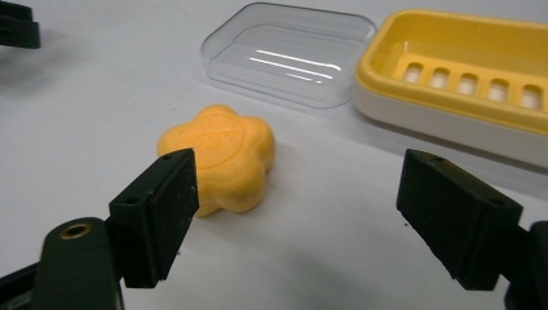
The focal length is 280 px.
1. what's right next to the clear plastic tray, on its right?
a yellow and white slotted dish
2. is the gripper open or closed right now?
open
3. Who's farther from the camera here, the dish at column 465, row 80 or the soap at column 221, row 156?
dish
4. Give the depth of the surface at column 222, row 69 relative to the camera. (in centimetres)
24.2
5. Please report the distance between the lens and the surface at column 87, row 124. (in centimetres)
21.7
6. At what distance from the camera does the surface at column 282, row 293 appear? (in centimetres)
12.7
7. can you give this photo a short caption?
flower-shaped soap near a yellow soap dish
